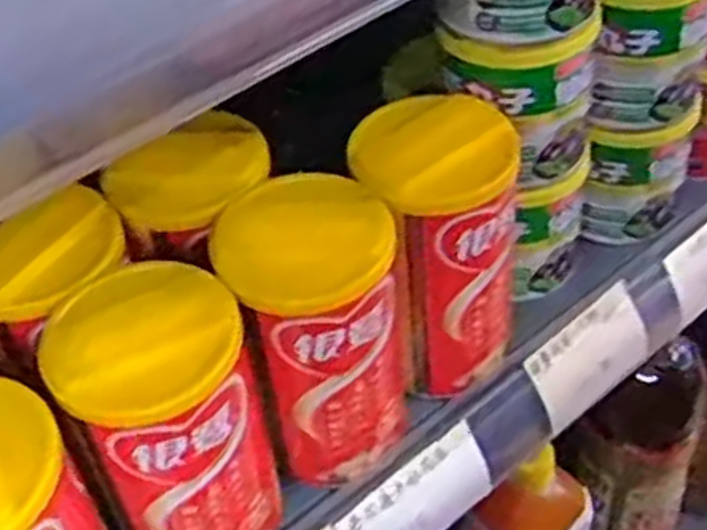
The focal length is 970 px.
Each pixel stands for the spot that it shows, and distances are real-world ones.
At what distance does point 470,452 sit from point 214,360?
170 mm

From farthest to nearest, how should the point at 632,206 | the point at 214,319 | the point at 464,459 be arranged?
the point at 632,206 > the point at 464,459 > the point at 214,319

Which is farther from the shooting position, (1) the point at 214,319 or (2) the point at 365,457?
(2) the point at 365,457

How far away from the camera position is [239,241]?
0.339 m

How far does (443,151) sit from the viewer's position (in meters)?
0.375

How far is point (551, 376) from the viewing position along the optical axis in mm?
469

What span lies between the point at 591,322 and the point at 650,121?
10.0 cm

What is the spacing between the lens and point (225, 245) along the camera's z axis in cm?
34.0

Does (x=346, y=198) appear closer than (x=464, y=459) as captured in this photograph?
Yes

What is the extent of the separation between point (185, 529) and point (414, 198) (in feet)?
0.482

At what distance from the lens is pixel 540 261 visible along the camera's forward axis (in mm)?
464

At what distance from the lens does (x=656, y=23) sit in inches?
16.39

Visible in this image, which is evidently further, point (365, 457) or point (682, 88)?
point (682, 88)

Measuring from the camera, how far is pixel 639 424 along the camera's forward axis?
70.0 centimetres

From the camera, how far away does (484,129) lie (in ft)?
1.259

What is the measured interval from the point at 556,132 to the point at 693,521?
592 millimetres

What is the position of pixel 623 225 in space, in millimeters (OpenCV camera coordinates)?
(139, -20, 502)

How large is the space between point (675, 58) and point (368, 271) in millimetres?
190

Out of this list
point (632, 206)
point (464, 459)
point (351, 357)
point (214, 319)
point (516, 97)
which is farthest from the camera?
point (632, 206)

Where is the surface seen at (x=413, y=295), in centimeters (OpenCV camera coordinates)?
(2.4, 1.2, 39.3)

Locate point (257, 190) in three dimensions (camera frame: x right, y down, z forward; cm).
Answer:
(-3.6, -2.8, 35.9)

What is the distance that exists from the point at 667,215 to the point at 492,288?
0.149m

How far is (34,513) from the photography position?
0.281 m
